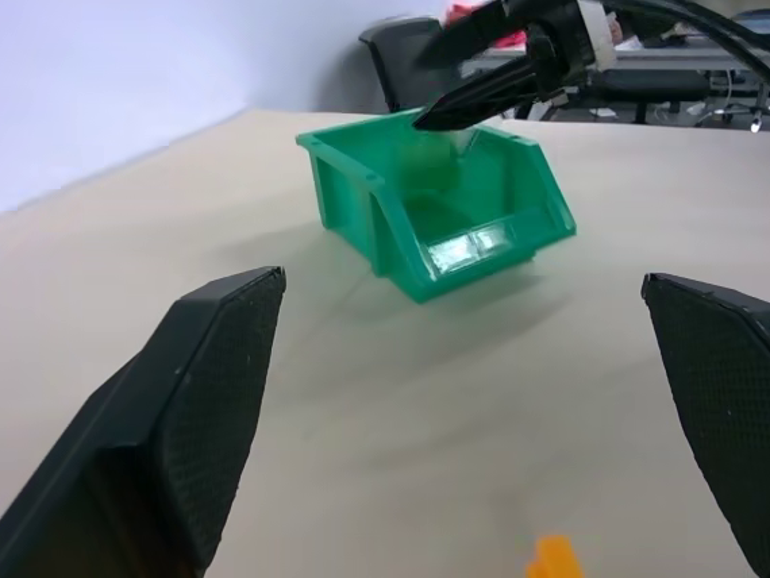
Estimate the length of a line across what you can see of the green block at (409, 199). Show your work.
Actual size ≈ 16.8 cm
Edge pixels: (332, 229), (539, 150)
Apparent size = √((539 - 332)² + (229 - 150)²) = 222 px
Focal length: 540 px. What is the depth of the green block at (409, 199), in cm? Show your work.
Distance = focal length · actual size / apparent size = 540 · 16.8 / 222 = 40.9 cm
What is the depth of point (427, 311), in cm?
31.8
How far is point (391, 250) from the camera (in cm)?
34.1
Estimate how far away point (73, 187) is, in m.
0.57
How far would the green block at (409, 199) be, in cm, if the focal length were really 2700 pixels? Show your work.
Distance = focal length · actual size / apparent size = 2700 · 16.8 / 222 = 204.3 cm
